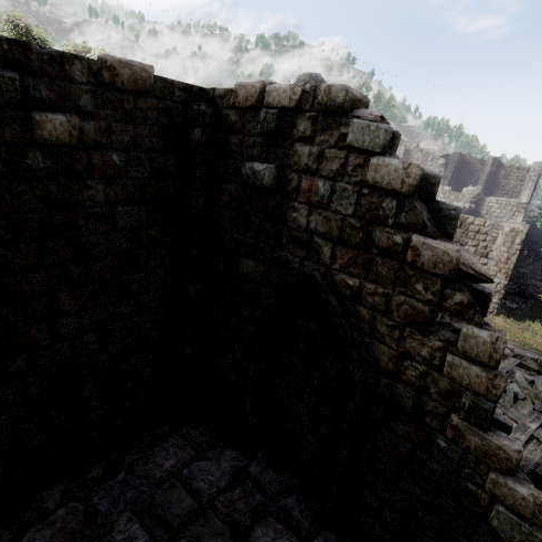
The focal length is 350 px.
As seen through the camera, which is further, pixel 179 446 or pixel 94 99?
pixel 179 446

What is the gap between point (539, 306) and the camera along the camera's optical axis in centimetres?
2790

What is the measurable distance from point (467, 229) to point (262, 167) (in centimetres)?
2220

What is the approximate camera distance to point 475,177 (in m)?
47.6

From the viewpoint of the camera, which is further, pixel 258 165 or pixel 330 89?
pixel 258 165

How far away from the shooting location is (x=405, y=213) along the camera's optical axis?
460cm

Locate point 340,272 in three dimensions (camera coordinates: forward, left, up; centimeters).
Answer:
(529, -105, 0)

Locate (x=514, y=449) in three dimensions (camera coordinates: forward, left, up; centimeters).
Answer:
(436, -293, -212)

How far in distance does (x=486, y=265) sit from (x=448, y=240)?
21.9 meters

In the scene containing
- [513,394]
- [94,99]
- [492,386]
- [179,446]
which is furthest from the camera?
[513,394]

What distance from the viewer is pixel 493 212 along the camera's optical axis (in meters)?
39.2

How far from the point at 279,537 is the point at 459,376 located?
4055 millimetres

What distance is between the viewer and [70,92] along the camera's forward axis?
446 centimetres

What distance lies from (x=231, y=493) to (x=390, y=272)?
4958 mm

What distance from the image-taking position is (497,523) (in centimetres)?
465

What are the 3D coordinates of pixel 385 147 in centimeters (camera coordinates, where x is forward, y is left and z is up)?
(460, -152, 164)

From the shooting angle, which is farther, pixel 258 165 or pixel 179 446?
pixel 179 446

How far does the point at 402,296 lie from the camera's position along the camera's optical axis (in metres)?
4.82

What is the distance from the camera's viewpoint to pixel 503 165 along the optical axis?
45.5 metres

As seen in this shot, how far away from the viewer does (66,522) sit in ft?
19.0

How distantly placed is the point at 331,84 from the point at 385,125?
0.99m

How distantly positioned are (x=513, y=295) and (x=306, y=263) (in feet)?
105

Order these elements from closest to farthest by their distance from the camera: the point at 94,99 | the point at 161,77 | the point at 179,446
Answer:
the point at 94,99
the point at 161,77
the point at 179,446
